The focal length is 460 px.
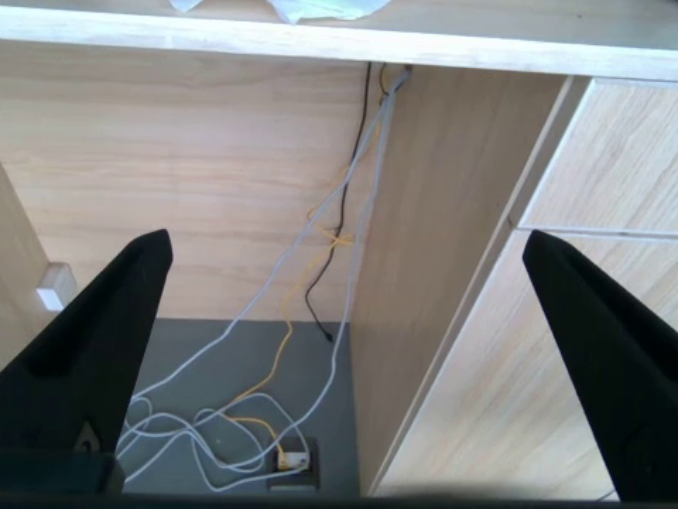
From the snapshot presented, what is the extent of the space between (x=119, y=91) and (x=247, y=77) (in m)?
0.238

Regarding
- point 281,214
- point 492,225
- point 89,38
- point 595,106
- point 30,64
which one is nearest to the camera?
point 89,38

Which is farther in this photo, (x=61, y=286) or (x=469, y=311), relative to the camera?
(x=61, y=286)

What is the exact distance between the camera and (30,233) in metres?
1.041

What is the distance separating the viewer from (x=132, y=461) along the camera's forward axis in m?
1.070

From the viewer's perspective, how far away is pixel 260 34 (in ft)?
0.792

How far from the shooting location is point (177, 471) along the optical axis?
1060 millimetres

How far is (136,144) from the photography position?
919 millimetres

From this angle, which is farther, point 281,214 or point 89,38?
point 281,214

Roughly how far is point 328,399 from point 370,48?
3.456ft

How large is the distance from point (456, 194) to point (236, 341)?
2.956 feet

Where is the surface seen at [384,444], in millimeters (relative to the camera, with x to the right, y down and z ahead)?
(82, 335, 821)

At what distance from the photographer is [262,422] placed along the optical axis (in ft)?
3.740

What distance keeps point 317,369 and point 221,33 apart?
3.550 feet

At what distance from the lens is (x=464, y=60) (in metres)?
0.258

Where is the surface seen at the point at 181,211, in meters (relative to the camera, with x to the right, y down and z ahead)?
(-0.351, -0.095, 1.044)

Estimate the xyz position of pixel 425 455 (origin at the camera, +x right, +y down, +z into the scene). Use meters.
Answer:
(0.138, 0.318, 0.739)

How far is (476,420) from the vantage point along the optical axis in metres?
0.623

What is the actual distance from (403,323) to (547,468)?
0.342 m

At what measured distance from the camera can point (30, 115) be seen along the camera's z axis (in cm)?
86.6

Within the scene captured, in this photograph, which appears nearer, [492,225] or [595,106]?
[595,106]

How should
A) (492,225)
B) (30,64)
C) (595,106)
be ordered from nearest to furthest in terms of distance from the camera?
(595,106)
(492,225)
(30,64)

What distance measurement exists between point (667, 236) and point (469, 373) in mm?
245
